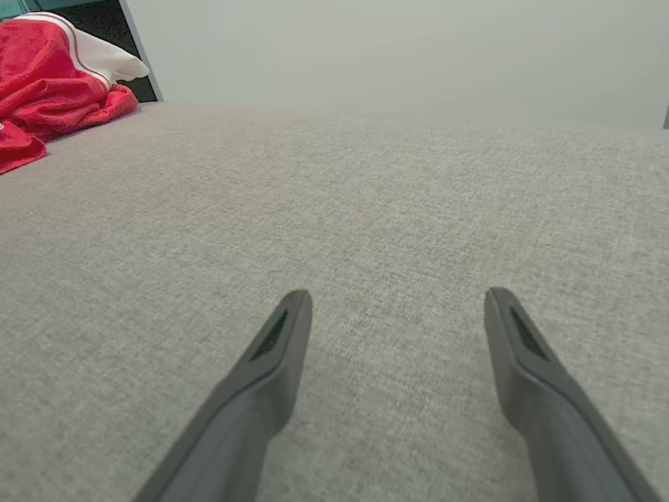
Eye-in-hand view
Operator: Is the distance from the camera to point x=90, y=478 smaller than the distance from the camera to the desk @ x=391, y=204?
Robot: Yes
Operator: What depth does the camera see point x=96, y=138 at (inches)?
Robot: Roughly 13.7 inches
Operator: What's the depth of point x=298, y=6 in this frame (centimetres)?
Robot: Roughly 60.6 centimetres
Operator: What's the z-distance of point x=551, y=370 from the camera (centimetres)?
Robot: Roughly 7.2 centimetres
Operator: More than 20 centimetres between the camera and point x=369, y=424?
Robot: No
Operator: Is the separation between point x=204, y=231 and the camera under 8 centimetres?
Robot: No
